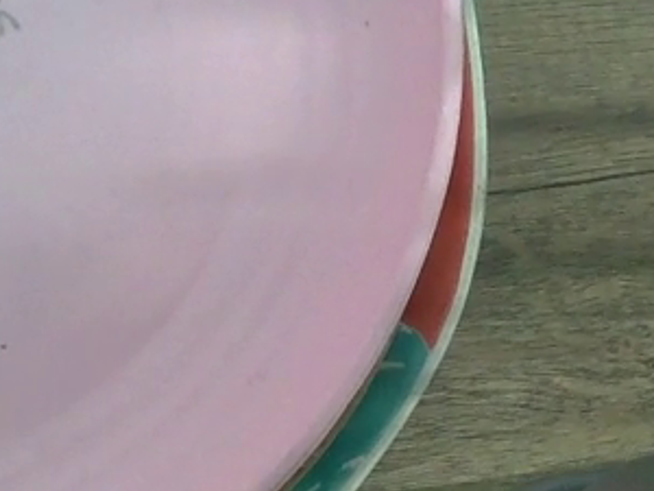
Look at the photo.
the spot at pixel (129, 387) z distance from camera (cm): 13.6
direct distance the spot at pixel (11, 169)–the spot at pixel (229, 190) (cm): 3.5
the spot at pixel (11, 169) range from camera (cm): 14.4
